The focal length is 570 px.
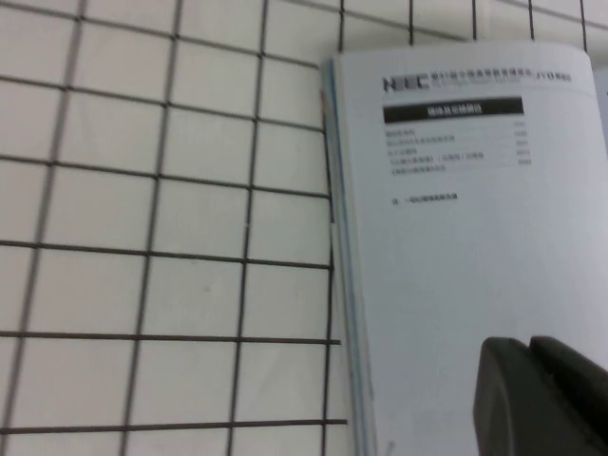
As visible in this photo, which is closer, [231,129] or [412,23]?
[231,129]

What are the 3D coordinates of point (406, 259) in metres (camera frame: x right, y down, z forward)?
(0.064, 0.015, 0.349)

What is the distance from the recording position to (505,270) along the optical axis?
1.151ft

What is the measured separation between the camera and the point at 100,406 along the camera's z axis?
0.280m

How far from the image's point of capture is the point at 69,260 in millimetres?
292

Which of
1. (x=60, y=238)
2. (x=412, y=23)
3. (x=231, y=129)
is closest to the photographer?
(x=60, y=238)

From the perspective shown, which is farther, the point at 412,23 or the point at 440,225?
the point at 412,23

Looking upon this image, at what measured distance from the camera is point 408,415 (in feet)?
1.064

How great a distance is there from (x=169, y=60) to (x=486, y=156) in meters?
0.204

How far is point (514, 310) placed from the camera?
0.346 metres

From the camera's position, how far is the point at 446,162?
1.191 feet

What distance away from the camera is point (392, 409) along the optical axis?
32.6 cm

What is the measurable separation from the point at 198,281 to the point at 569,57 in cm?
29.4

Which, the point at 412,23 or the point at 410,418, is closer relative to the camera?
the point at 410,418

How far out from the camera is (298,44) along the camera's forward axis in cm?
37.4

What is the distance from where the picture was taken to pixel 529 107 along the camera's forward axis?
37.9 centimetres

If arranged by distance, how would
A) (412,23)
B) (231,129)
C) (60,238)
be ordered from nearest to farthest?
(60,238) → (231,129) → (412,23)

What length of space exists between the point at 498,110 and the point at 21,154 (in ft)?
0.938

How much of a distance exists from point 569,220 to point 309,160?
0.550 ft

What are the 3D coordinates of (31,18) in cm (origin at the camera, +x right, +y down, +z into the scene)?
(-14.8, -12.0, 32.0)

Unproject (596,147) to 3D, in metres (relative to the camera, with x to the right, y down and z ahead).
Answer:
(0.194, -0.058, 0.380)

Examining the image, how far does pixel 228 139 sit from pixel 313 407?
161 mm

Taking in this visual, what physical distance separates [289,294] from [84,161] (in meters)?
0.132
